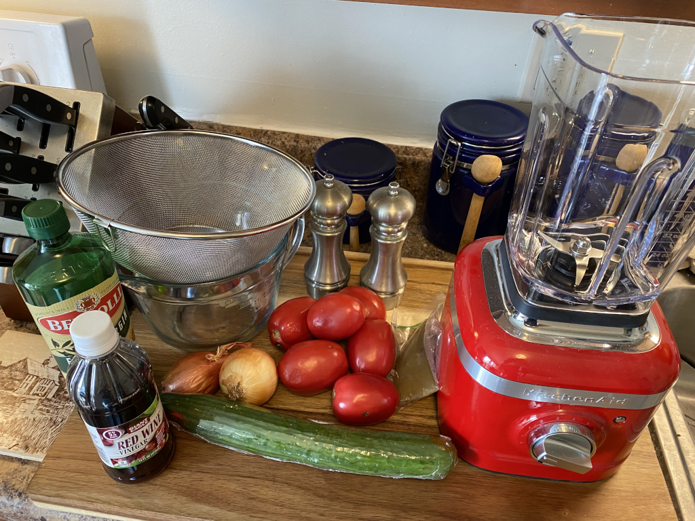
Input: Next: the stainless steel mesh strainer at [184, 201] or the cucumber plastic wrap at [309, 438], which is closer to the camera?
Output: the cucumber plastic wrap
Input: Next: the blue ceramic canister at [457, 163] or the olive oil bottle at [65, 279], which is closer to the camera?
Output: the olive oil bottle
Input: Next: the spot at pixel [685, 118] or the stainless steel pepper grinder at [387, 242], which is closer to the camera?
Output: the spot at pixel [685, 118]
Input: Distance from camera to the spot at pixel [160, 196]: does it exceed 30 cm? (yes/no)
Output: yes
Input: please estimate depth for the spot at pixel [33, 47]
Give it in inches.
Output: 32.6 in
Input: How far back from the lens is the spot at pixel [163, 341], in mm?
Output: 757 mm
